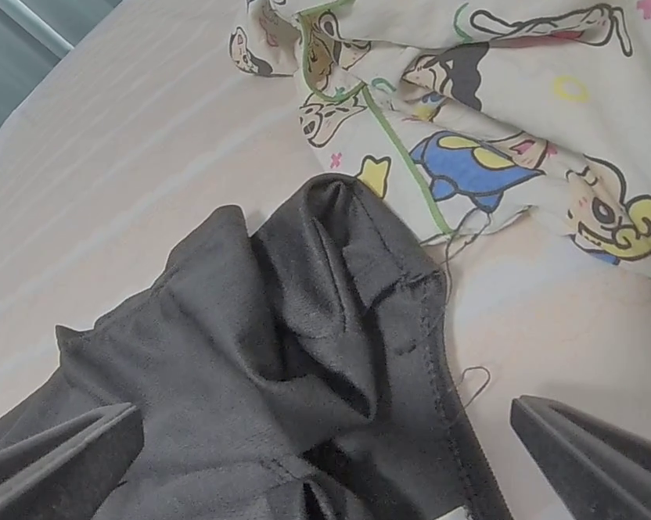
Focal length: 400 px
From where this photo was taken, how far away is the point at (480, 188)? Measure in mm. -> 127
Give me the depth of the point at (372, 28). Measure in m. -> 0.15
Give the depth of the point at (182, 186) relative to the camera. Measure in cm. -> 26
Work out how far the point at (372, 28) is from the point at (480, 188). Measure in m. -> 0.08
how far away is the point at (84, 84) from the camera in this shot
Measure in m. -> 0.62
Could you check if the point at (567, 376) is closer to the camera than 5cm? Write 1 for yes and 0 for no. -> 0
